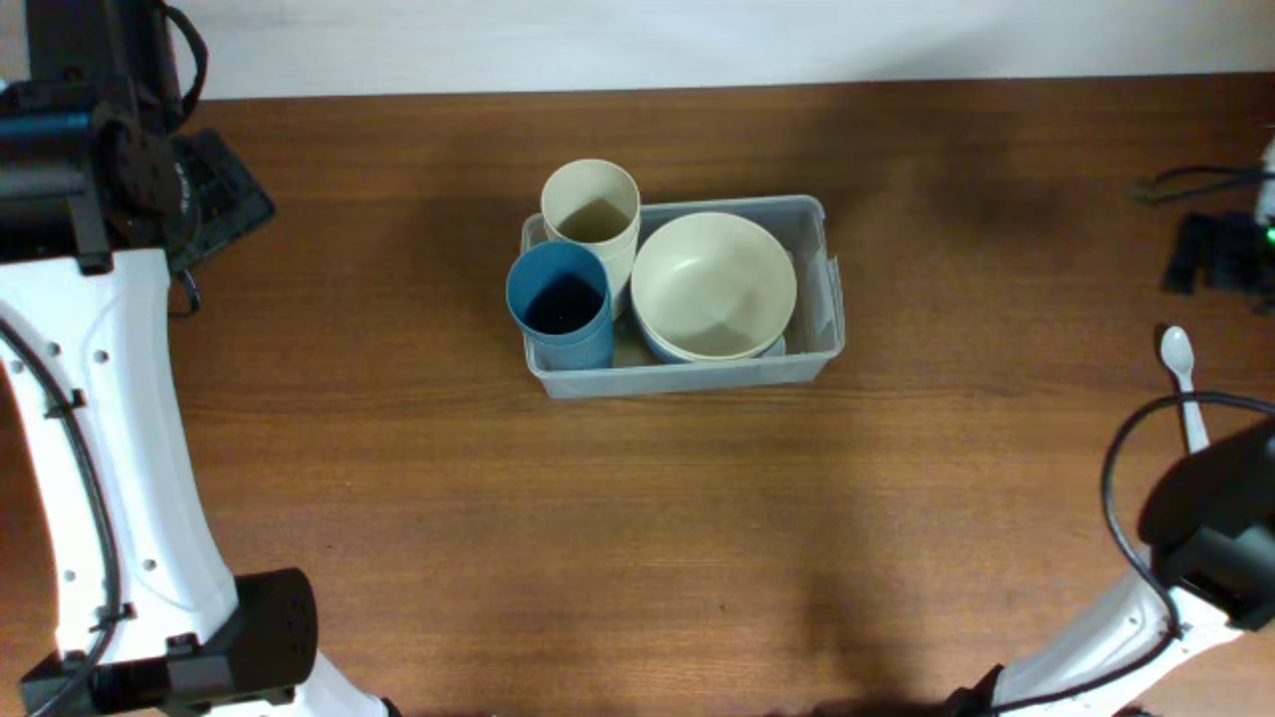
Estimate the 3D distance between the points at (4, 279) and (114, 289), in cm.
4.2
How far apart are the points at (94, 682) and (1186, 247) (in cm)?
80.9
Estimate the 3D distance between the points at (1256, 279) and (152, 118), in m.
0.771
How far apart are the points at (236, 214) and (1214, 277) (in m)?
0.718
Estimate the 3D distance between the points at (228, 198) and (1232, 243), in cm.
73.9
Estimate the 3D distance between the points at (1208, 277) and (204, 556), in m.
0.736
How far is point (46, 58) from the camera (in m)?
0.421
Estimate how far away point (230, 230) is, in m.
0.559
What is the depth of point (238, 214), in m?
0.562
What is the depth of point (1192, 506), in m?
0.517
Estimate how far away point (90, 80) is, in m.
0.422
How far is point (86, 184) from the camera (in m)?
0.367
